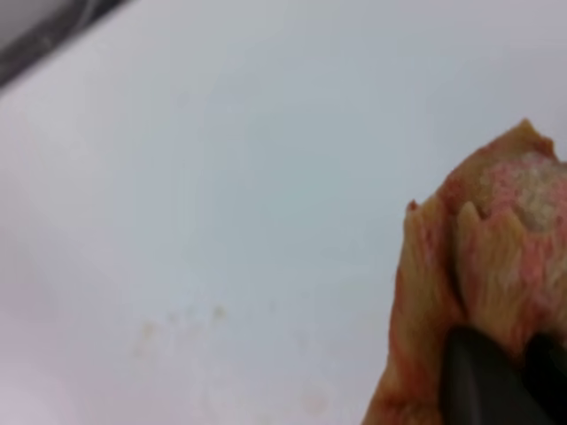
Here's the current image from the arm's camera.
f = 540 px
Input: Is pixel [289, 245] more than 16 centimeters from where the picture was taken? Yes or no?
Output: yes
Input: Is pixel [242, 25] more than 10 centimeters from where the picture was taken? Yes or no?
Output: yes
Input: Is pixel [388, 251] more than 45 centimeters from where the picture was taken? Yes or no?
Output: no
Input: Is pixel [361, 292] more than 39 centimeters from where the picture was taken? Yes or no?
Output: no
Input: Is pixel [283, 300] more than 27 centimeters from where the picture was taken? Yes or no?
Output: no
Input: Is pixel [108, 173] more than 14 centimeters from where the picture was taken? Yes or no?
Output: yes
